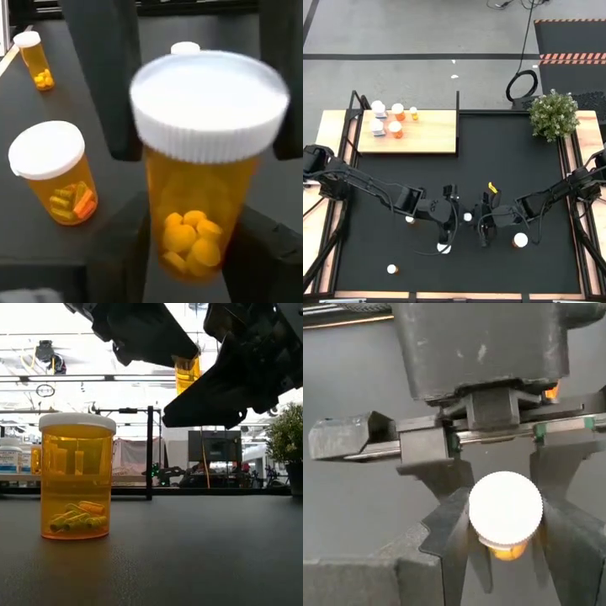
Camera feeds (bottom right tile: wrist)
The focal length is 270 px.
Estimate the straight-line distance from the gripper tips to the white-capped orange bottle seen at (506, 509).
15 millimeters
